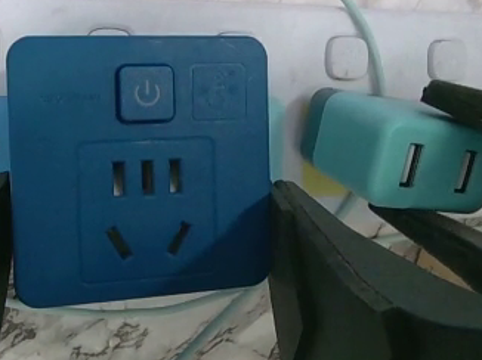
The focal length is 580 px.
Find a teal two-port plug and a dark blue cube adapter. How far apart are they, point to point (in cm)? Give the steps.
Teal two-port plug: pixel (395, 151), depth ~ 15.3 cm
Dark blue cube adapter: pixel (139, 135), depth ~ 12.7 cm
Gap across the image ~ 6.7 cm
Depth gap = 15.3 - 12.7 = 2.6 cm
Distance = sqrt(gap across the image**2 + depth gap**2) = sqrt(6.7**2 + 2.6**2) = 7.2 cm
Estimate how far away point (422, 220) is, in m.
0.156
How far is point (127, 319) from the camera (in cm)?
21.9
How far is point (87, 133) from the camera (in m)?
0.125
